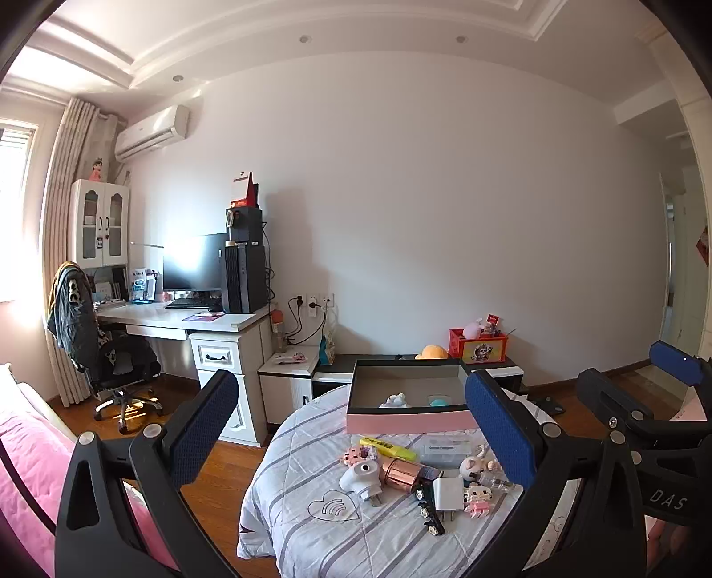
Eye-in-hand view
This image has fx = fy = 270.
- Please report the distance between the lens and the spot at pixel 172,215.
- 1.7 meters.
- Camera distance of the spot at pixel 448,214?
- 1.6 meters.
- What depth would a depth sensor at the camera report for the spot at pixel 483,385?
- 0.1 meters.
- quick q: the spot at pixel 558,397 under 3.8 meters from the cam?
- Yes.
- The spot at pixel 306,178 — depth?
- 1.6 meters.
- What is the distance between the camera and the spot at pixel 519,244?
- 1.6 meters.
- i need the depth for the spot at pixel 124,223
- 1.7 meters.
